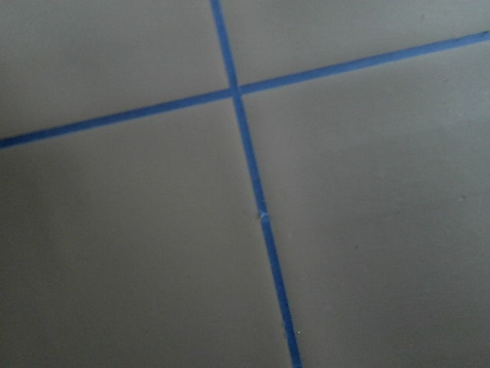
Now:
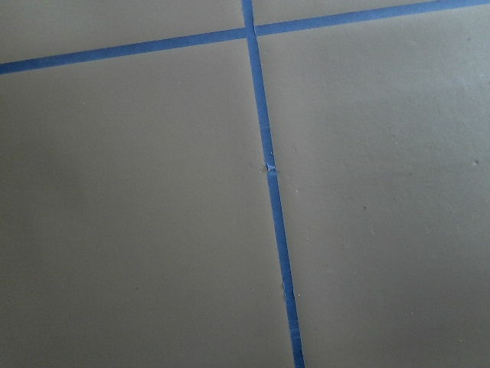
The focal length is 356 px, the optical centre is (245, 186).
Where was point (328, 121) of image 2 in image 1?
[314, 168]
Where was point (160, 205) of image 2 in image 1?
[163, 256]
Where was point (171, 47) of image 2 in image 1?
[164, 111]
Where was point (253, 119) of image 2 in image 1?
[243, 172]
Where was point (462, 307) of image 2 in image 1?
[459, 338]
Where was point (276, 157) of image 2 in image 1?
[268, 204]
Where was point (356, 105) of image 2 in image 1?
[340, 151]
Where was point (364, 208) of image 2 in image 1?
[356, 247]
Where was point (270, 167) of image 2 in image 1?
[263, 214]
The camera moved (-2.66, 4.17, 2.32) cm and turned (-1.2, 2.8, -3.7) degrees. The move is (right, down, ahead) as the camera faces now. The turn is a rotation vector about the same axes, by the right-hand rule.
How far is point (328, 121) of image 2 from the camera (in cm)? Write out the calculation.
In image 1: (314, 168)
Lens distortion: small
Corrected for the turn = (314, 168) rotated by (1.2, -2.8, 3.7) degrees = (297, 165)
Parallax in y = 165 - 121 = 44 px
Pixels from centre = 165 - 186 = -21 px
Depth = (focal length * move down - pixels from centre * move ahead) / parallax = (356 * 4.17 - (-21) * 2.32) / 44 = (1484.52 - (-48.72)) / 44 = 1533.24 / 44 = 34.8 cm
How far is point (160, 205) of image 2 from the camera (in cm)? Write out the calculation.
In image 1: (163, 256)
Lens distortion: small
Corrected for the turn = (163, 256) rotated by (1.2, -2.8, 3.7) degrees = (141, 243)
Parallax in y = 243 - 205 = 38 px
Pixels from centre = 243 - 186 = 57 px
Depth = (focal length * move down - pixels from centre * move ahead) / parallax = (356 * 4.17 - 57 * 2.32) / 38 = (1484.52 - 132.24) / 38 = 1352.28 / 38 = 35.6 cm
